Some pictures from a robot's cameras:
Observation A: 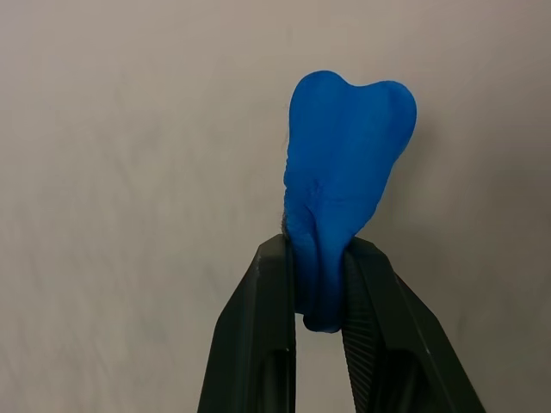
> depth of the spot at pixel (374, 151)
90 mm.
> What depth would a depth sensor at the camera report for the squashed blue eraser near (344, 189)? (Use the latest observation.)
87 mm.
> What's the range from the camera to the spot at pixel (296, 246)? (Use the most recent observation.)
84 mm.
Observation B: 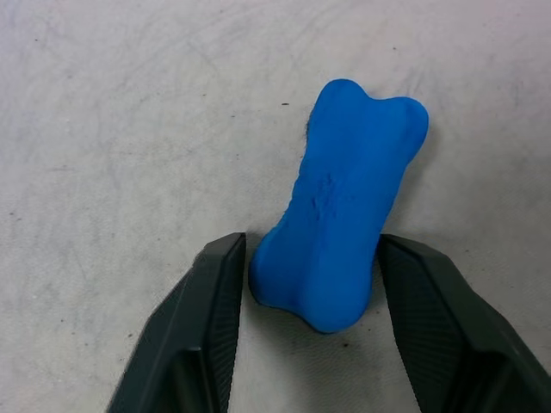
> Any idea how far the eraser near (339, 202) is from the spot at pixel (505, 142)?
65 mm.
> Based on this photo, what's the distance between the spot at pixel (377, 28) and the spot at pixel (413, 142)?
59 mm.
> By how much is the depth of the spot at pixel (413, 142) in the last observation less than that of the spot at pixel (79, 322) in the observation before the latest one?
61 mm.
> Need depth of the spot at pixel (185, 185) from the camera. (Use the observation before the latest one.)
156 mm.
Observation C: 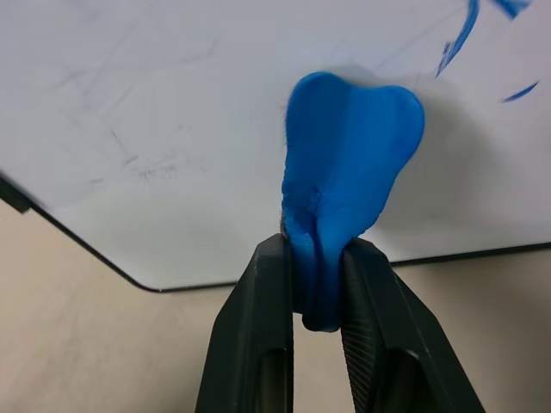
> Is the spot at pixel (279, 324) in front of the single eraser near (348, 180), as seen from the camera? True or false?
True.
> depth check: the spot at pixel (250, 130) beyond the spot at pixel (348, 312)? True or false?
True.
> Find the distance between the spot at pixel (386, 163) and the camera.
87 mm.
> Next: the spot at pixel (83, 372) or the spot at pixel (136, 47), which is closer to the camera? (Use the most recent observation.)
The spot at pixel (136, 47).
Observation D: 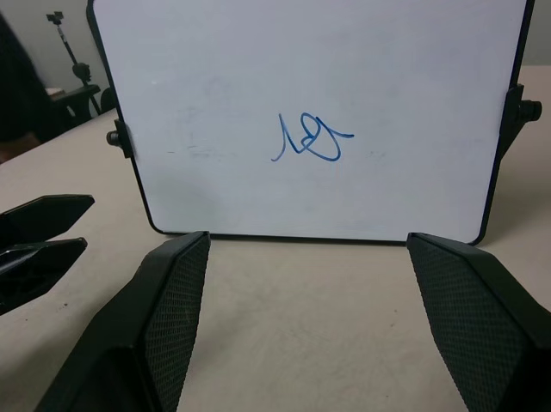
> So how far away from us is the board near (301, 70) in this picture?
226 mm.
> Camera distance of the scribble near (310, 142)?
247 mm.
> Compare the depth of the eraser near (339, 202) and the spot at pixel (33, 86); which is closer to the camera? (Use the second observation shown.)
The eraser near (339, 202).
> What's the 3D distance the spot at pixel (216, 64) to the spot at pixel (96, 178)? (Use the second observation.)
62 mm.
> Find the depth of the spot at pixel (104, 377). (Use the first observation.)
152 mm.
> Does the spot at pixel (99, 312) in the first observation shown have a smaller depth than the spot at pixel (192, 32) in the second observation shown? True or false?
False.
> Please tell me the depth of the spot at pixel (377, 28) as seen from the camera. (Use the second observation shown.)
129 mm.
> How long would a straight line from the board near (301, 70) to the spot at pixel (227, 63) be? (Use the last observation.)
51 mm.
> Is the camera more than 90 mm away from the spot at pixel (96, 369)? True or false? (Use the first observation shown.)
True.
